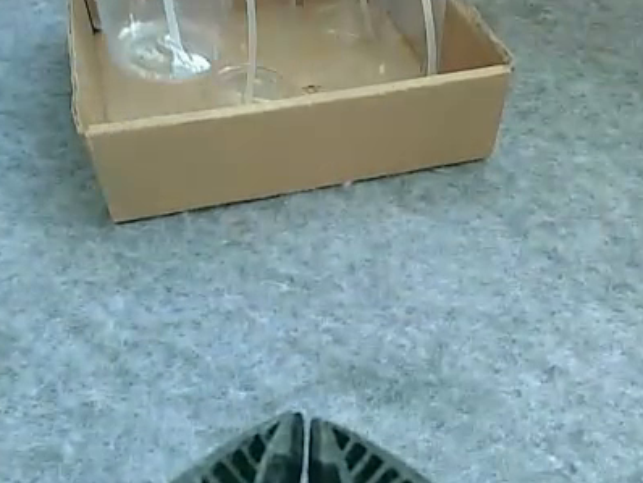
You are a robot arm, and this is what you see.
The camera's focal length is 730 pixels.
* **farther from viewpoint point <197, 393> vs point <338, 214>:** point <338, 214>
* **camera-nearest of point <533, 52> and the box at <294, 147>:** box at <294, 147>
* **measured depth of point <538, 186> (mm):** 280
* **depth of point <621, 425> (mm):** 202
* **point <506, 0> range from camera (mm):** 390
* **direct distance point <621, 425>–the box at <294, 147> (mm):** 141
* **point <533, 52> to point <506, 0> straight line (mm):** 53
